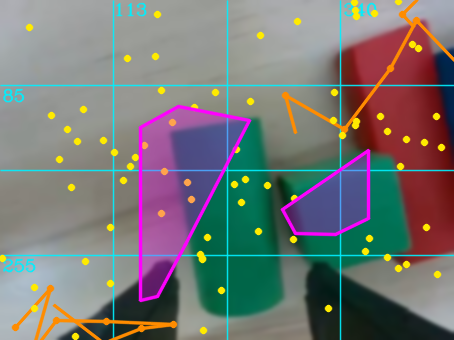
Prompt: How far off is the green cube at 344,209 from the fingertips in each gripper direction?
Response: Right by 3.0 centimetres, then up by 1.8 centimetres, then forward by 0.8 centimetres

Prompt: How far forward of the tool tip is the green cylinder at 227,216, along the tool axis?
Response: 0.9 centimetres

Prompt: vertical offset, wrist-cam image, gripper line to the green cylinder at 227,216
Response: Up by 1.6 centimetres

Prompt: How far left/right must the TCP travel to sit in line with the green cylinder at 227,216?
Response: Left by 0.5 centimetres

